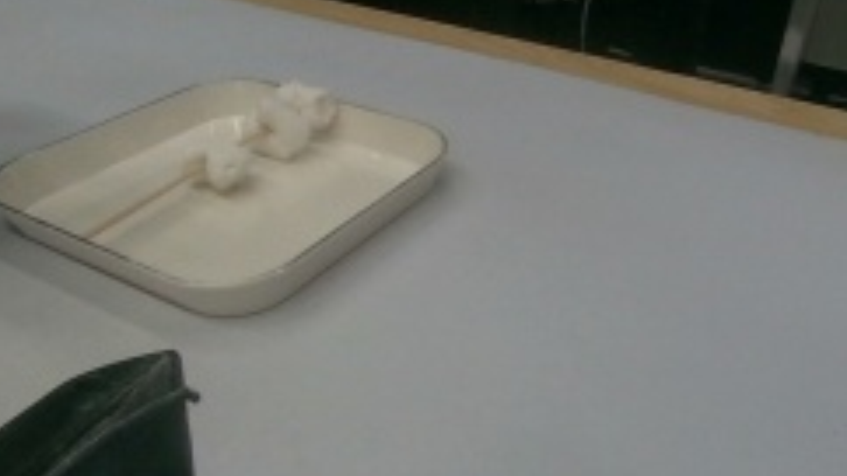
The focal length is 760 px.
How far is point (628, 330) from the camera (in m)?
0.267
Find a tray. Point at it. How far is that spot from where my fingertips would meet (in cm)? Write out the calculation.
Where the fingertips would meet: at (541, 397), depth ≈ 11.2 cm
Tray: at (320, 250), depth ≈ 27.2 cm
Forward = object depth - fingertip depth = 27.2 - 11.2 = 16.0 cm
Right of the fingertips ≈ -6.6 cm
Down from the fingertips ≈ -4.1 cm
Total distance = √(forward² + right² + down²) = √(16.0² + (-6.6)² + (-4.1)²) = 17.8 cm
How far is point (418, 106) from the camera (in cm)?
41.3
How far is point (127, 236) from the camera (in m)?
0.303
